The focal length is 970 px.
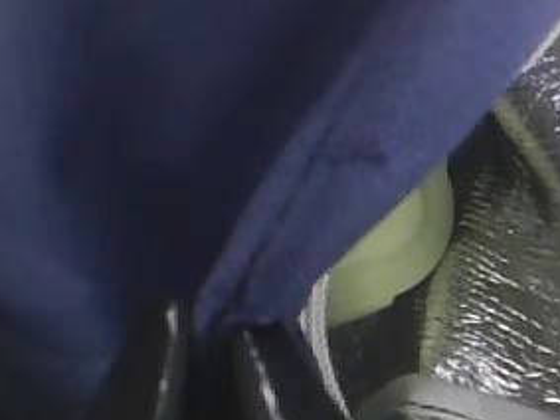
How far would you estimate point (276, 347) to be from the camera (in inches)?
4.18

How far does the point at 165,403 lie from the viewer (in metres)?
0.09

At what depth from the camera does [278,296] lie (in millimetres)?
113

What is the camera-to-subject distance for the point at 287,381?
0.325ft

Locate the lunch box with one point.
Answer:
(398, 244)
